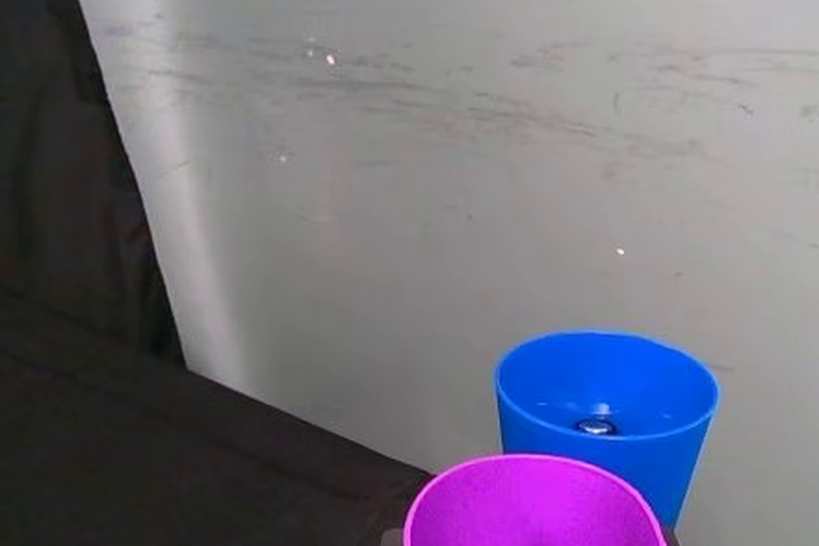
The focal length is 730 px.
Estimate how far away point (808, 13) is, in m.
0.499
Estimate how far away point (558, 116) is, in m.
0.628
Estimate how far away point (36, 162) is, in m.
0.790
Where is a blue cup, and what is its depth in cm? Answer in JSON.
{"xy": [621, 403], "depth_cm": 23.5}
